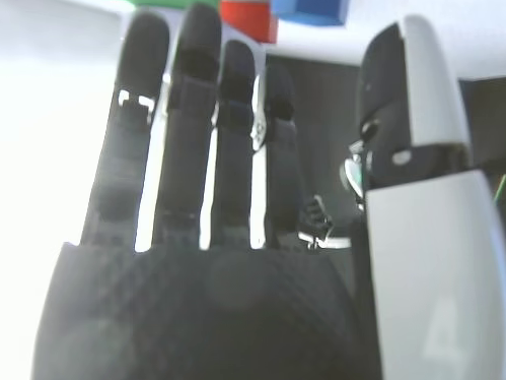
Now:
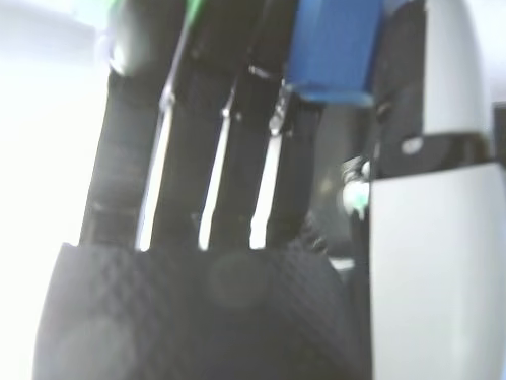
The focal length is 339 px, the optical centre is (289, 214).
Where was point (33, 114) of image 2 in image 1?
[68, 106]
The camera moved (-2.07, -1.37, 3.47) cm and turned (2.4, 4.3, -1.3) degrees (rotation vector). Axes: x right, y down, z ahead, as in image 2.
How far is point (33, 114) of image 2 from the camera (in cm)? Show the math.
Same point in image 1: (68, 106)
Lens distortion: too large to triangulate
Depth ≈ 43.8 cm
